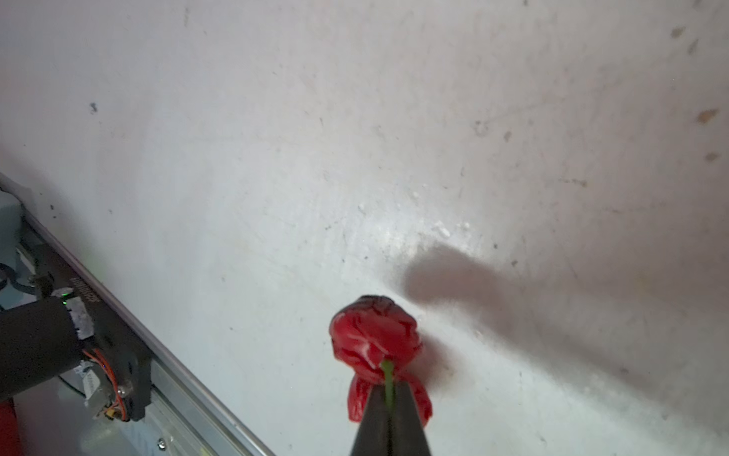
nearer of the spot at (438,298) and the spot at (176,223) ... spot at (438,298)
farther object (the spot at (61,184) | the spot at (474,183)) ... spot at (61,184)
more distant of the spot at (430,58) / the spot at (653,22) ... spot at (430,58)
